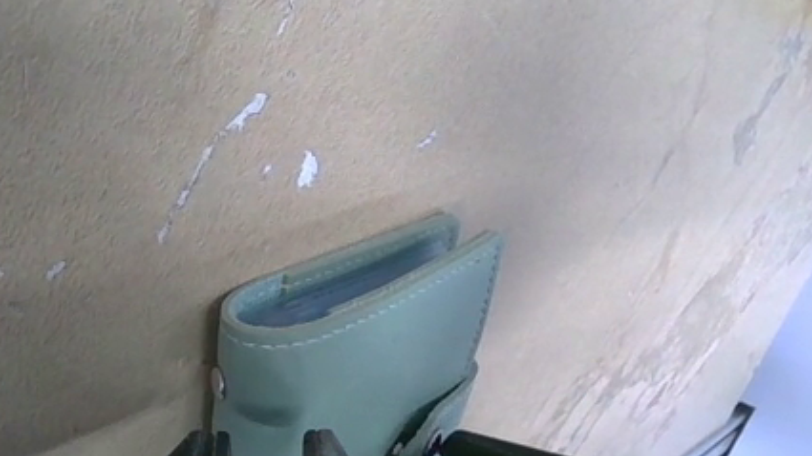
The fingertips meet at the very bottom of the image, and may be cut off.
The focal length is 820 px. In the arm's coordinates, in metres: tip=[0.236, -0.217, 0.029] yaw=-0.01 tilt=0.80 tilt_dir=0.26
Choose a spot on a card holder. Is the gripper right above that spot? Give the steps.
Card holder: pixel (348, 334)
Going straight down, the gripper lands at: (206, 402)
Error right in the image ~ 0.025 m
Error up in the image ~ 0.011 m
Image right, in the arm's axes = (cos(yaw), sin(yaw)) = (cos(-0.01), sin(-0.01)) = (1.000, -0.010)
Image up, in the arm's axes = (-sin(yaw), cos(yaw)) = (0.010, 1.000)
Move = error right * image right + error up * image up = 0.025 * (1.000, -0.010) + 0.011 * (0.010, 1.000) = (0.025, 0.011) m
New position = tip + move = (0.236, -0.217) + (0.025, 0.011) = (0.261, -0.206) m
Distance to move = sqrt(0.025**2 + 0.011**2) = 0.027 m
Lined up (within 0.02 m)? 0.027 >= 0.02, so no
